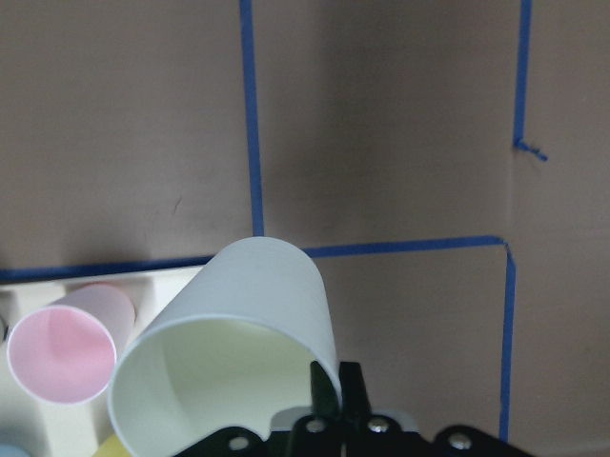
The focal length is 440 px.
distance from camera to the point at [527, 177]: 43 centimeters.
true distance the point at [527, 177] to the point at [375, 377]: 24 centimeters.
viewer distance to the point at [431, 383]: 44 centimeters.
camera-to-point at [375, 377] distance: 43 centimeters.
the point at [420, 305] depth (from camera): 43 centimeters.
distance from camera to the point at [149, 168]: 40 centimeters.
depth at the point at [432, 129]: 41 centimeters.
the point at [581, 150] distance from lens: 43 centimeters.
